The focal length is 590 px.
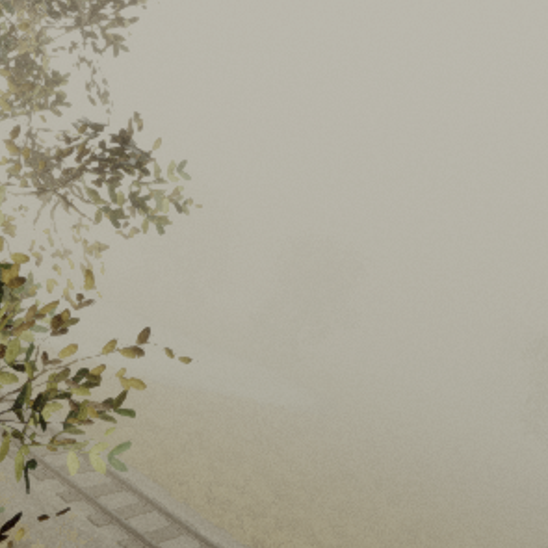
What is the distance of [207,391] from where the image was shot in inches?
1239

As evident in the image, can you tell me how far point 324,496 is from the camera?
810 inches

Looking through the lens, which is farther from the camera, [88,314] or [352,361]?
[352,361]

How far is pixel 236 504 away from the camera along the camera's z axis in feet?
55.9

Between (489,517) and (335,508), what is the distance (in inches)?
413

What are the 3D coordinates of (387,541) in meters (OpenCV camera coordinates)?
(3.70, 8.99, 19.70)

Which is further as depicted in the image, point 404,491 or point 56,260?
point 56,260

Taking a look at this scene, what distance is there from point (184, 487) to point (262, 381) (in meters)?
25.2

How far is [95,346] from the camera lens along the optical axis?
103ft

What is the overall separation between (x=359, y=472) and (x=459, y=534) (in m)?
5.08

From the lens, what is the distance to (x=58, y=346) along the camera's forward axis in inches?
1110

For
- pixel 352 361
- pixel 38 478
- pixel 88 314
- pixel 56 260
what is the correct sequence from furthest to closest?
pixel 352 361 > pixel 56 260 > pixel 88 314 > pixel 38 478

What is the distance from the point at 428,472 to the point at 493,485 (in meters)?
7.01

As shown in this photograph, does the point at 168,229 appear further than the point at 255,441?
Yes

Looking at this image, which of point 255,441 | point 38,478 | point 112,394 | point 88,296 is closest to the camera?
point 38,478

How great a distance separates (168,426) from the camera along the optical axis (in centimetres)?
2185

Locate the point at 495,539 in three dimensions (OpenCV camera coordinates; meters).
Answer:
(8.73, 10.71, 23.96)

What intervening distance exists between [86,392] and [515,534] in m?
28.4

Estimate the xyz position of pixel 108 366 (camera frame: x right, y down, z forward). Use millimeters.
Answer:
(-7514, 4232, 25955)

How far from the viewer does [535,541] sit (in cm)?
2652

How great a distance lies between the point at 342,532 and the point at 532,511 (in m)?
18.8

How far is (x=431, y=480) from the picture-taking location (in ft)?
101
